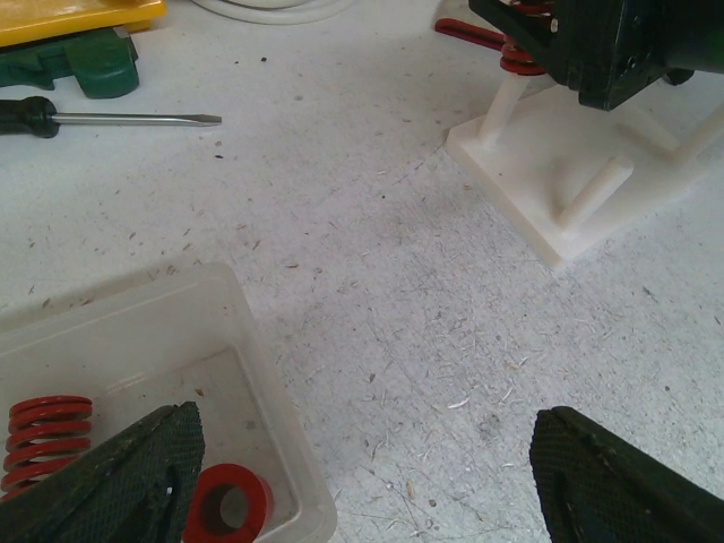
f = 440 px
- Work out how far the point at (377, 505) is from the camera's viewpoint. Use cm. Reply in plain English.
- The point at (377, 505) sits 20.5cm from the camera.
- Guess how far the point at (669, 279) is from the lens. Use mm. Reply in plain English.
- The distance from the camera to the point at (669, 279) is 288mm.
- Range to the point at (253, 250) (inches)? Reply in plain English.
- Seen from the camera, the point at (253, 250) lies at a depth of 10.2in.
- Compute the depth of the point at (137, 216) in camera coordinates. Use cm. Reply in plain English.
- The z-distance from the camera to the point at (137, 216) is 25.8cm.
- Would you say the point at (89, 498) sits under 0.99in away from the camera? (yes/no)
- No.
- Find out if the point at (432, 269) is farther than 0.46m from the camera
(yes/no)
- No.
